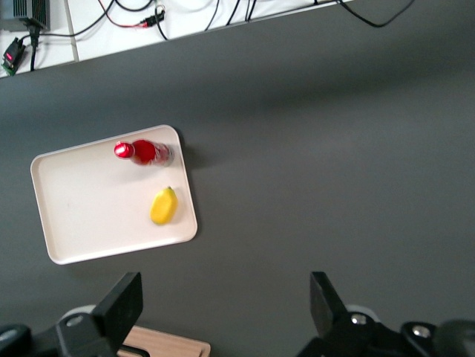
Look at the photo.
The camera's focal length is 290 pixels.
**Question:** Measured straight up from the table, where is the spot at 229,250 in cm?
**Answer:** 0.0

